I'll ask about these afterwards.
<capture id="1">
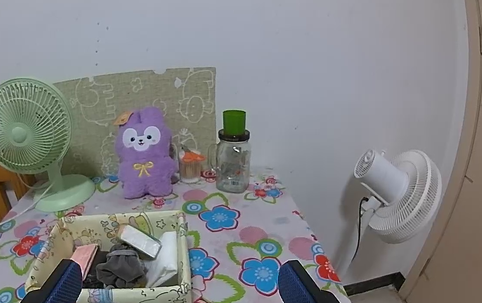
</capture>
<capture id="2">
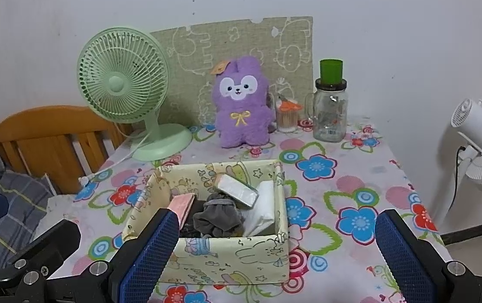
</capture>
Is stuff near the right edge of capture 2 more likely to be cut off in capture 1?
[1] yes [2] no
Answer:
[2] no
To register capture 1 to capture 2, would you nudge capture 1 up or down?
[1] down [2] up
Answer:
[2] up
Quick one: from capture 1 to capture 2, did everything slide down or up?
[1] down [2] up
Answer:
[2] up
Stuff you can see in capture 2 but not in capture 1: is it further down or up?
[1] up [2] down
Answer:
[2] down
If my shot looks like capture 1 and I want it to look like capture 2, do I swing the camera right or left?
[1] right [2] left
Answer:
[2] left
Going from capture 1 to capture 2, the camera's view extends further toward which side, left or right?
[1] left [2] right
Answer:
[1] left
